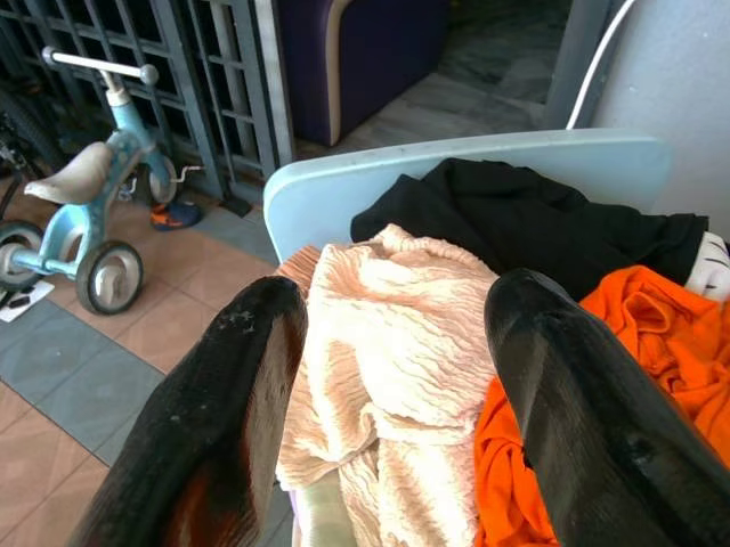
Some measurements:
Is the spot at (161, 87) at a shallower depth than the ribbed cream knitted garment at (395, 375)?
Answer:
No
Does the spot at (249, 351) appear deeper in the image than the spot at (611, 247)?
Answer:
No
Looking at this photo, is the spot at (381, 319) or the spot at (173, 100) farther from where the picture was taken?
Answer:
The spot at (173, 100)
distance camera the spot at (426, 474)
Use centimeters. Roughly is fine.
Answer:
22 centimeters
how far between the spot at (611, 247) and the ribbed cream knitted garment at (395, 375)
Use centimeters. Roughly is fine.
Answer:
19 centimeters
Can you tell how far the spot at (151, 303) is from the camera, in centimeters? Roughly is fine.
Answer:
102 centimeters
